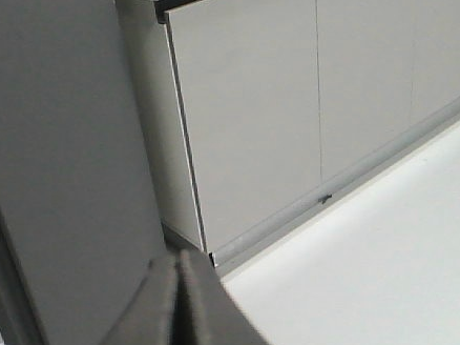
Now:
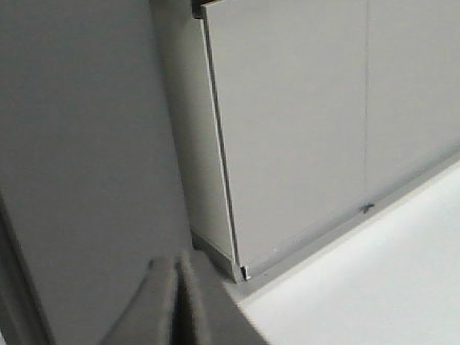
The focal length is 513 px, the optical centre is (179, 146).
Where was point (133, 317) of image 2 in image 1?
on the gripper
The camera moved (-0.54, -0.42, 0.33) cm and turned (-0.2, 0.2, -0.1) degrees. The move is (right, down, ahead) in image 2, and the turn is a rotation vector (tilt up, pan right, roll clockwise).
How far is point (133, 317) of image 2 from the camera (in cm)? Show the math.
Same point in image 1: it moves with the camera, so can't triangulate
Depth ≈ 8.9 cm
